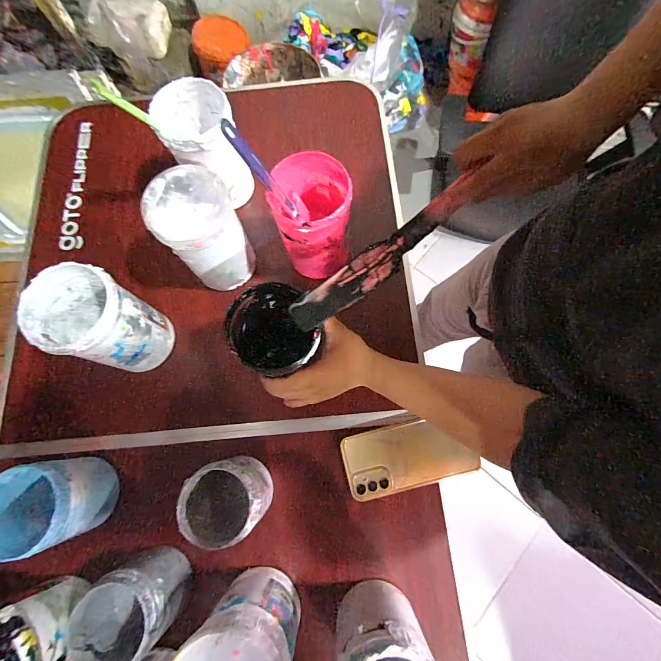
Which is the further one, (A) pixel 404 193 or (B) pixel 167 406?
(A) pixel 404 193

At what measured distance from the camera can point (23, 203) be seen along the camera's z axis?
981 mm

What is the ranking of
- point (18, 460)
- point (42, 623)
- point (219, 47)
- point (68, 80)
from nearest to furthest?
point (42, 623), point (18, 460), point (68, 80), point (219, 47)

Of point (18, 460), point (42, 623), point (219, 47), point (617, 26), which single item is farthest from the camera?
point (219, 47)

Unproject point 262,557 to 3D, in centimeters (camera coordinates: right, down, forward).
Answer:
(-8.2, 27.6, 41.8)

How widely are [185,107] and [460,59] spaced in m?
1.14

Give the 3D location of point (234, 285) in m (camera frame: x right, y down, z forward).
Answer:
(-0.141, -0.067, 0.508)

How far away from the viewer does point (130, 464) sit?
448mm

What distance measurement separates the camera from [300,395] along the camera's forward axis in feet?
1.27

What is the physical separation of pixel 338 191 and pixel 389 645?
461 millimetres

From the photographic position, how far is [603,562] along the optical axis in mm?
248

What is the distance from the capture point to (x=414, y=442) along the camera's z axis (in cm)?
43.8

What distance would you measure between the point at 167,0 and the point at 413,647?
1.98 metres

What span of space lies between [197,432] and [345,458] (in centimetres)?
19.8

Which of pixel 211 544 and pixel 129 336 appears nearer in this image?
pixel 211 544

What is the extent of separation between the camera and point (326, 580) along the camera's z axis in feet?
1.34

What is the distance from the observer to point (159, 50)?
128.1 centimetres

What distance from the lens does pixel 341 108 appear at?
24.21 inches

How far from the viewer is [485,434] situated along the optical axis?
0.31 metres

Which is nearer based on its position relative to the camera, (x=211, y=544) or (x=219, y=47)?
(x=211, y=544)

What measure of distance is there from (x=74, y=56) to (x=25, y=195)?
1.836 ft

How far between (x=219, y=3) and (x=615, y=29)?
1376 millimetres

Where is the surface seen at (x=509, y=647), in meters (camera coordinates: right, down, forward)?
(0.534, 0.948, 1.032)
